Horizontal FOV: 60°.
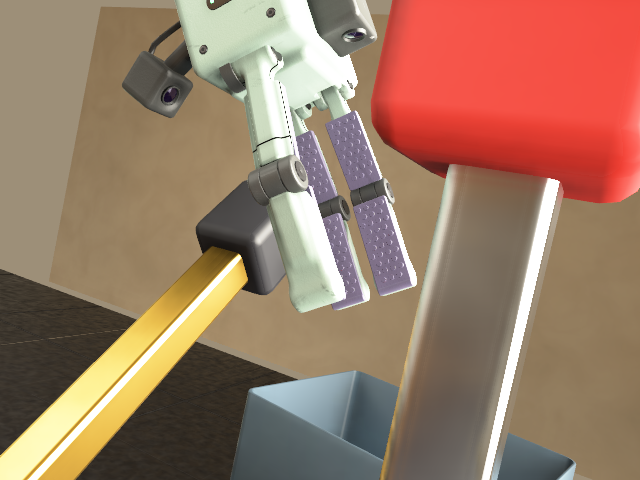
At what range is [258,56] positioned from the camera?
230mm

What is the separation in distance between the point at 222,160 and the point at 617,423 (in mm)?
3283

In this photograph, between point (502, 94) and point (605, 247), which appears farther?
point (605, 247)

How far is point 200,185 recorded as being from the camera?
4.535 meters

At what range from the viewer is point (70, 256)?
5167 mm

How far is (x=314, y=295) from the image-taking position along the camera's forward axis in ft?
0.683

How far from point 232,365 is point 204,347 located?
0.400 meters

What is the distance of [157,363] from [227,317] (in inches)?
165.85

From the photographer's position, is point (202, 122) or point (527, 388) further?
point (202, 122)

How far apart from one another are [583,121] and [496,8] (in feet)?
0.081

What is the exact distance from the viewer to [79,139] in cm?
519.4

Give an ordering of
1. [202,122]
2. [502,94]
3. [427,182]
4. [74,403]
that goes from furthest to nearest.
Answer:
[202,122], [427,182], [74,403], [502,94]

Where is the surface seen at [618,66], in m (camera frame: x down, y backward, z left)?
(-0.027, -0.085, -0.046)

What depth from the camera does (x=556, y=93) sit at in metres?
0.089

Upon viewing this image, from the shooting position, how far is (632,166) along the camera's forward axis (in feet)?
0.286

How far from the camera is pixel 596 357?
125.95 inches

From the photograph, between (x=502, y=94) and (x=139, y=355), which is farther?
(x=139, y=355)

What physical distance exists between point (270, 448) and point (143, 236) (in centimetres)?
457.7

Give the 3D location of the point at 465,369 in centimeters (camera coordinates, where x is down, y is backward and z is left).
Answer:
(2.5, -10.8, -2.9)

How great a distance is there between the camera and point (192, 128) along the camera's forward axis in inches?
181.19

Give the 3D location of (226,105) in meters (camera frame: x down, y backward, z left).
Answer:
(-1.092, -4.460, 0.759)

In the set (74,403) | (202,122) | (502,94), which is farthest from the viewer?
(202,122)

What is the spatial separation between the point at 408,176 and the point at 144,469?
7.969ft
